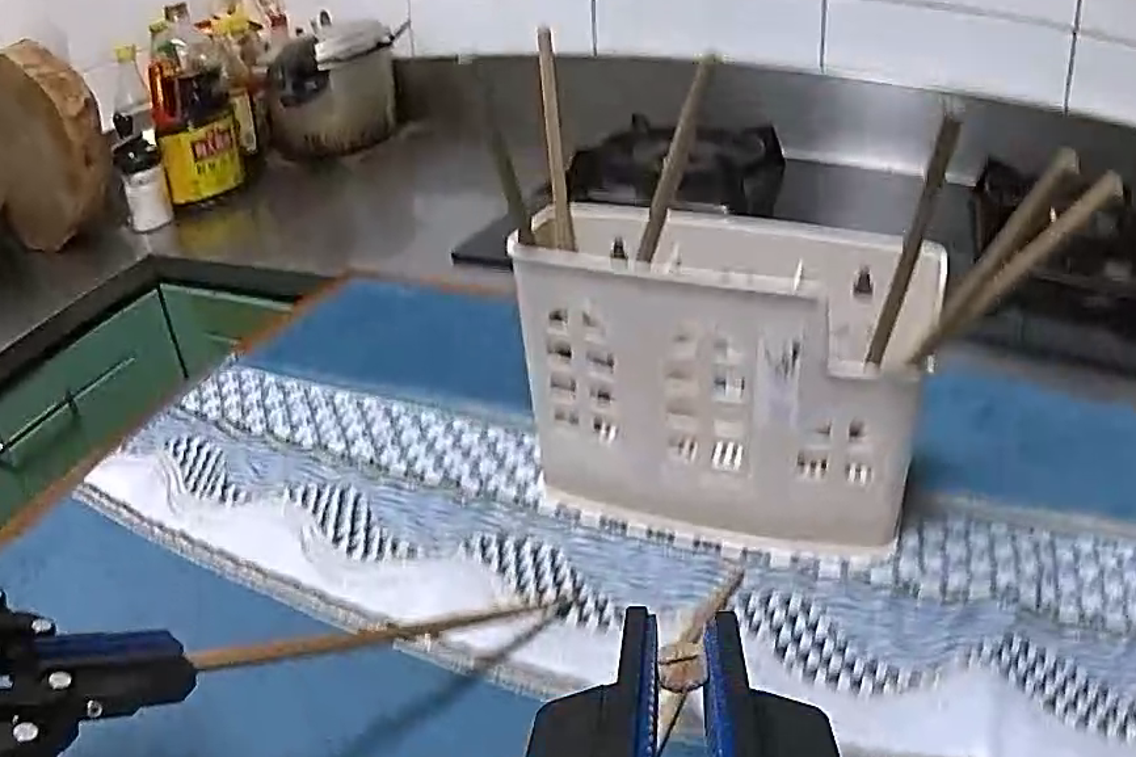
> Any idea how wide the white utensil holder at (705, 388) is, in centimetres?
~18.5 cm
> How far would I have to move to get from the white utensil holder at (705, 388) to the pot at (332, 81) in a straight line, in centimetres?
~94.2 cm
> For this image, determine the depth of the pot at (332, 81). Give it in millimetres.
~1002 mm
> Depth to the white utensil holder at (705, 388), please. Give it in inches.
~14.2 in
